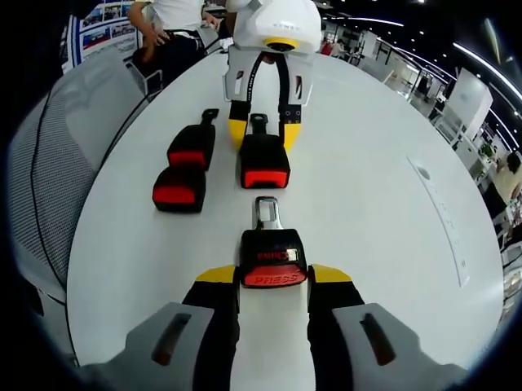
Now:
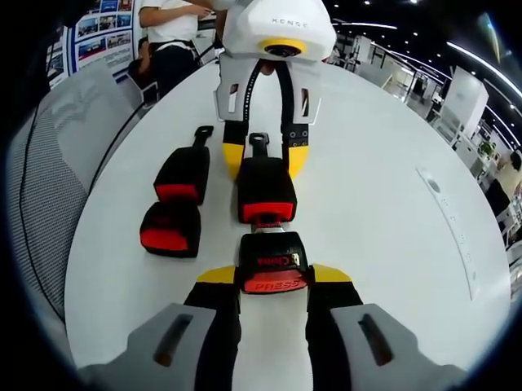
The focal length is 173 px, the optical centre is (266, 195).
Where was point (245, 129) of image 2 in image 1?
[248, 108]
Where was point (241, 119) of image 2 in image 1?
[245, 99]
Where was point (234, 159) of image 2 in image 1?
[238, 134]
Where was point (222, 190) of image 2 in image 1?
[226, 160]
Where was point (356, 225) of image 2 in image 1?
[344, 196]
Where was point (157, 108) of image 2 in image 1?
[166, 92]
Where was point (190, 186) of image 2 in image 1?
[199, 153]
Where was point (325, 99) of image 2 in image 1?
[325, 89]
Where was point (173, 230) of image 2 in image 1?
[183, 187]
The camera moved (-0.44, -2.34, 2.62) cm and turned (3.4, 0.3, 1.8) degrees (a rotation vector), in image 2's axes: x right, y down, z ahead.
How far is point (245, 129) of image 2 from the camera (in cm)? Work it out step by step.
Match in image 1: (248, 108)
Lens distortion: too large to triangulate
Depth ~ 15.4 cm
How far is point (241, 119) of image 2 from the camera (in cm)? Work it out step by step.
Match in image 1: (245, 99)
Lens distortion: too large to triangulate
Depth ~ 14.8 cm
